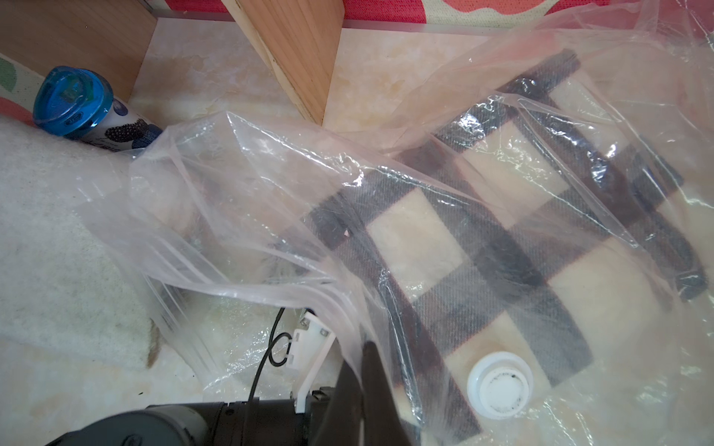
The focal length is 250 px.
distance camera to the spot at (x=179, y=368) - 12.7 inches.
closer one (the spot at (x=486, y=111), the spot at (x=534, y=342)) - The spot at (x=534, y=342).
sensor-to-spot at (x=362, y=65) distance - 14.8 inches.
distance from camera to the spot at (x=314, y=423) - 6.2 inches.
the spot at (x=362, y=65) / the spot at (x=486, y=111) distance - 7.6 inches.
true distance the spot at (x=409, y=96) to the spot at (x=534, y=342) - 11.9 inches.
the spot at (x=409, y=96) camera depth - 13.7 inches.
